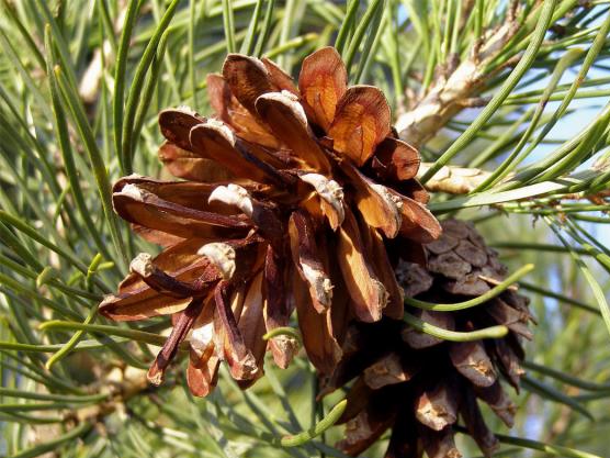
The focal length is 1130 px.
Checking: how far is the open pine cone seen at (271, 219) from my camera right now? 15.0 cm.
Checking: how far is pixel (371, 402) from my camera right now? 17.7 cm.
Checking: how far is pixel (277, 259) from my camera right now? 15.7 cm.
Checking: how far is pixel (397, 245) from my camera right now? 16.6 cm.
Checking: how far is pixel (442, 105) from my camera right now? 19.0 cm.
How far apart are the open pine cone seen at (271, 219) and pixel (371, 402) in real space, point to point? 4.1 cm.
